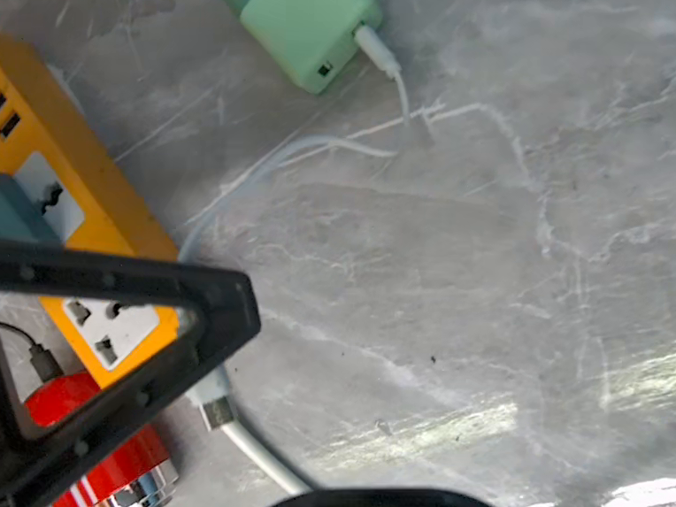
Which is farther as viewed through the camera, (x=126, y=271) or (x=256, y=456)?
(x=256, y=456)

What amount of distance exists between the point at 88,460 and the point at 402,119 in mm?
165

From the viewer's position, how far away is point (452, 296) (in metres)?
0.237

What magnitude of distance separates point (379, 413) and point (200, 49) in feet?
0.532

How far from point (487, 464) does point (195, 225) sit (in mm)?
158

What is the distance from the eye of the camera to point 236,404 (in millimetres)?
269

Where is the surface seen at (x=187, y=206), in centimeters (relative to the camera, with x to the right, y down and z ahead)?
(-6.5, -1.8, 27.2)

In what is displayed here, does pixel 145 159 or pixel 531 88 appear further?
pixel 145 159

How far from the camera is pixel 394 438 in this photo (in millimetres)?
247

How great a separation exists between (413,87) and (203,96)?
0.298ft

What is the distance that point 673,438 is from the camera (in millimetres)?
213

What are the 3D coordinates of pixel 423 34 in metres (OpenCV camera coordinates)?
(0.034, -0.078, 0.237)

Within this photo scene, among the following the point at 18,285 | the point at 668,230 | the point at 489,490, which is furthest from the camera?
the point at 489,490

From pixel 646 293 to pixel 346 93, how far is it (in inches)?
5.40

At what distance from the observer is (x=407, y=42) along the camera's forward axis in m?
0.240

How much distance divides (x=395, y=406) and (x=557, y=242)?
9.1cm

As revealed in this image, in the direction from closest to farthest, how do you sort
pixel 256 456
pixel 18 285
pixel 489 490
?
pixel 18 285 < pixel 489 490 < pixel 256 456

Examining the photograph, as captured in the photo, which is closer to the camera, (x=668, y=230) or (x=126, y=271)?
(x=126, y=271)

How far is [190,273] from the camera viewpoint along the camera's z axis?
0.140 metres

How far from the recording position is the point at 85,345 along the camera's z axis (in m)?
0.254

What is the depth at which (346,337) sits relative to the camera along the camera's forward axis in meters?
0.252

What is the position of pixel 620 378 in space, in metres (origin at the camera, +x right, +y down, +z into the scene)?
(0.109, 0.045, 0.218)

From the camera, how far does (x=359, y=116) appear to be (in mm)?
246
